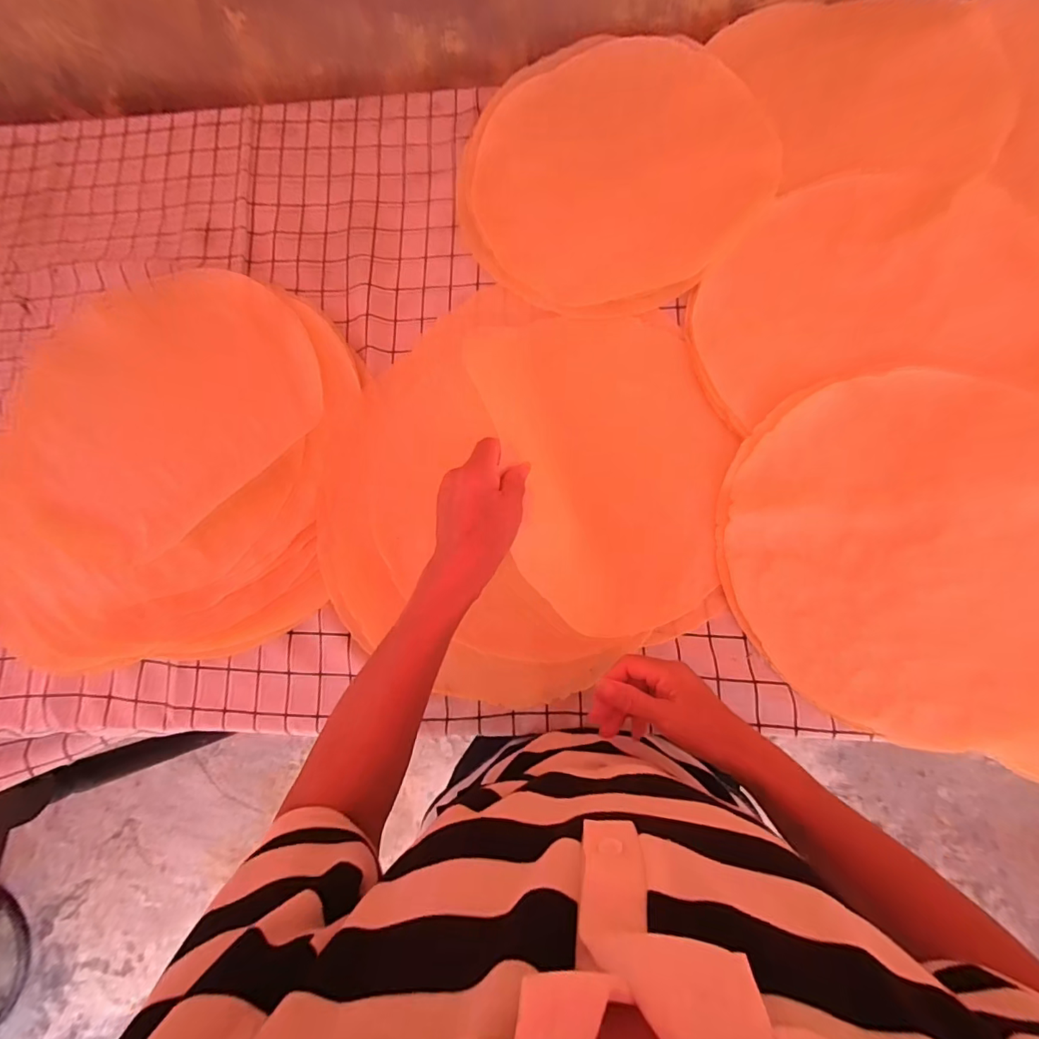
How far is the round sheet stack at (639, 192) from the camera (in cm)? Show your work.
Endpoints: (457, 177), (780, 175)
Real span ≈ 38.4 cm
Span in the image = √((780 − 457)² + (177 − 175)²) = 323 px
Focal length ≈ 470 px
Depth = focal length × real span / span in the image = 470 × 38.4 / 323 = 55.9 cm
